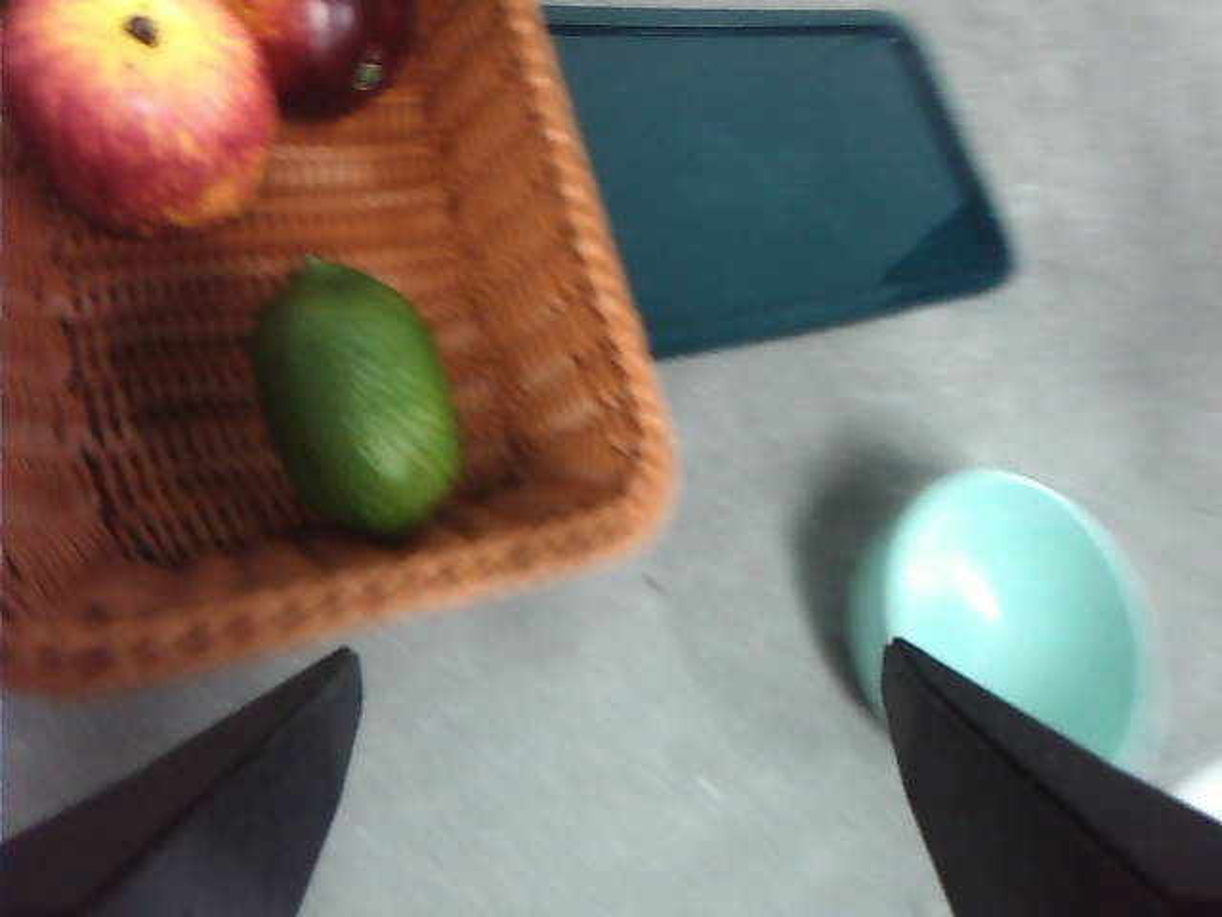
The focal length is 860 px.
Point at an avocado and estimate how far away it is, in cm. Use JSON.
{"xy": [358, 396], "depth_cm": 24.3}
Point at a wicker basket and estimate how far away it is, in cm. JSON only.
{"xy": [571, 362], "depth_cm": 29.2}
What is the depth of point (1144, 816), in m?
0.077
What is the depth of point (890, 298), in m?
0.415
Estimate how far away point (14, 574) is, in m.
0.211
